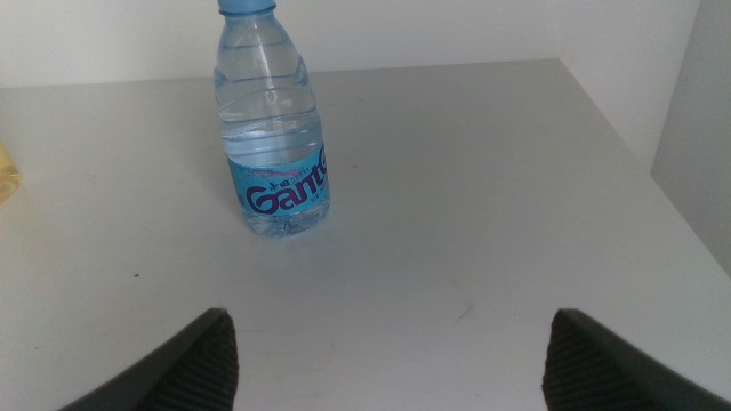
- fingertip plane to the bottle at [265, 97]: 21.6 centimetres
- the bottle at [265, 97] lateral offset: Left: 6.7 centimetres
